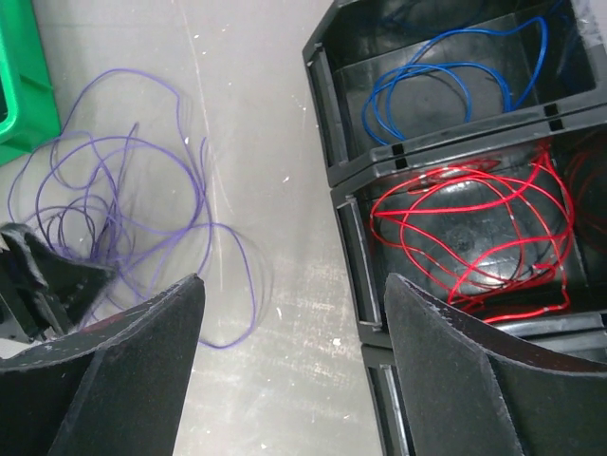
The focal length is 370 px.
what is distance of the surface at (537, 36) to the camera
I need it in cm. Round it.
Approx. 27 cm
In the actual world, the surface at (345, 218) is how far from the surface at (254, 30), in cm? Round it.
Approx. 21 cm
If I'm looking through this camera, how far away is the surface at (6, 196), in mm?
Approx. 430 mm
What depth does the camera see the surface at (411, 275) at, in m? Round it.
Approx. 0.30 m
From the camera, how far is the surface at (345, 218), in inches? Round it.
Approx. 11 in
